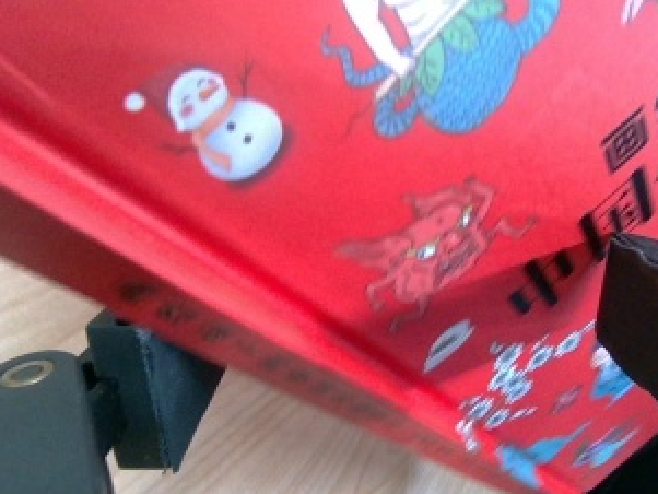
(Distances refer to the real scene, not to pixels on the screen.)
If I drew a straight line from point (x=578, y=182) to point (x=287, y=99), how long would it be? No need to be exact. Reply in plain English. Straight line: 5 centimeters.
Report the point-to-point distance between point (x=283, y=269) and point (x=283, y=447). No need to be exact. Reply in plain English. Just about 15 centimeters.
please estimate depth for point (x=283, y=447)
No need to be exact. Reply in plain English. Its depth is about 20 centimeters.
Camera-to-point (x=283, y=269) range? No need to be exact. Reply in plain English. Depth: 7 centimeters.
